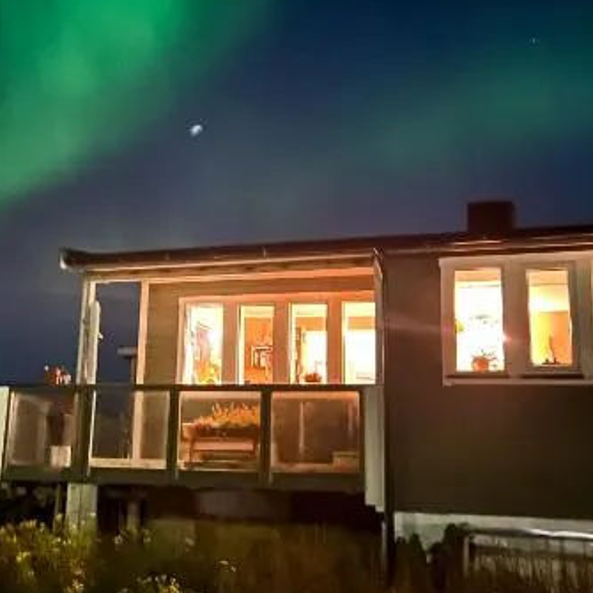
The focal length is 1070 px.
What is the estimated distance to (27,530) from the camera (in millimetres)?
13342

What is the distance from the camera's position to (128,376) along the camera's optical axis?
21.4m

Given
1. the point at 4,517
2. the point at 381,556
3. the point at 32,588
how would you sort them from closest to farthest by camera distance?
the point at 32,588, the point at 381,556, the point at 4,517

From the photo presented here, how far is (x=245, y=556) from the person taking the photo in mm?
12421

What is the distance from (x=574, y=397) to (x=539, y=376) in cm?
48

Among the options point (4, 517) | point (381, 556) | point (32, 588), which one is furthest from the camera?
point (4, 517)

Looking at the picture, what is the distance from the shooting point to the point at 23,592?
10.3 m

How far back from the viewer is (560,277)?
14077 mm

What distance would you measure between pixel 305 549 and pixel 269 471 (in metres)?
1.37

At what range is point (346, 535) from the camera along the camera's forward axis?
13829 millimetres

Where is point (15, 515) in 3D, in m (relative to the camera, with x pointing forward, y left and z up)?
(16.29, 4.28, -3.34)

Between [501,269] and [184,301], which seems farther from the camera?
[184,301]

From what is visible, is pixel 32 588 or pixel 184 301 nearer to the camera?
pixel 32 588

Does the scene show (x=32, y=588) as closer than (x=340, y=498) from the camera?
Yes

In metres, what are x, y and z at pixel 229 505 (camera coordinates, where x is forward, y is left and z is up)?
(14.73, 0.92, -2.82)

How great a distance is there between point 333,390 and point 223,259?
269cm

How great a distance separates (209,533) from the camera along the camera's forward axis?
14.6 m

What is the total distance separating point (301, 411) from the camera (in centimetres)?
1421

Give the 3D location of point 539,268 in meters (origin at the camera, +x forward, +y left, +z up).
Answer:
(14.09, -3.10, 0.37)

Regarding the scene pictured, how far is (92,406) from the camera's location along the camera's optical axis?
1465cm

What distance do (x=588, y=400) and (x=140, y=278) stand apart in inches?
268

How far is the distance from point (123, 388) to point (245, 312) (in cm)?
297

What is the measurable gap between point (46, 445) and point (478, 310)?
6.29 metres
